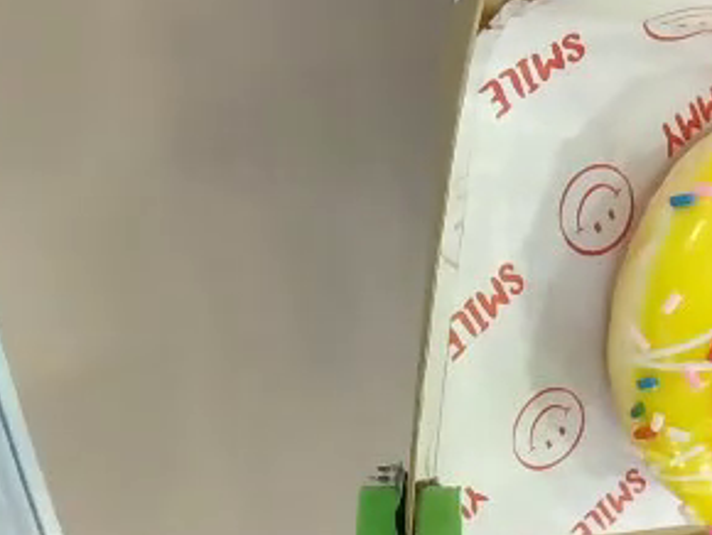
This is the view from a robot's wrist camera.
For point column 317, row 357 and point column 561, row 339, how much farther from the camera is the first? About 28.5 cm
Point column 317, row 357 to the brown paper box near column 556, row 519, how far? About 27.7 cm
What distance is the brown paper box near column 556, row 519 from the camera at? About 18.4 cm
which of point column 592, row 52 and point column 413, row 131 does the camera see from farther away Point column 413, row 131
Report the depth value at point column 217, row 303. About 44.4 cm
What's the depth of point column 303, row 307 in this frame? About 44.3 cm
